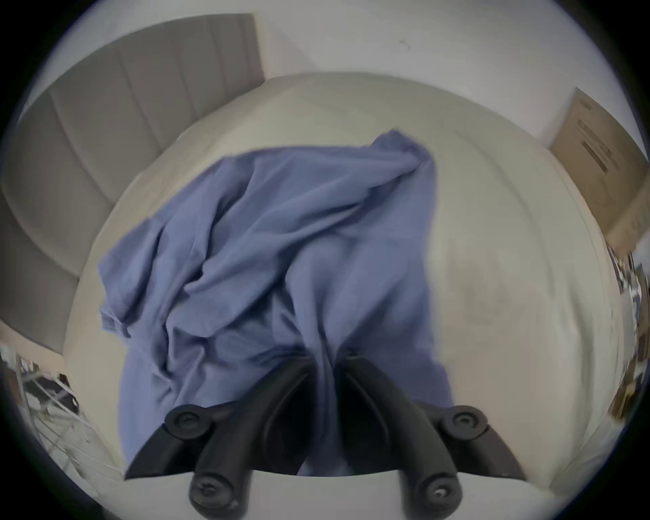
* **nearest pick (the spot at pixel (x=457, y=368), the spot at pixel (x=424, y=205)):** The spot at pixel (x=457, y=368)
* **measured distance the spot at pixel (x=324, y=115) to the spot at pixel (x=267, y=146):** 5.8 inches
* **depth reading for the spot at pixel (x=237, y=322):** 5.2 inches
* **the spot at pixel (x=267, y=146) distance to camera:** 9.8 inches
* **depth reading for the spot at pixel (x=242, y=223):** 6.0 inches
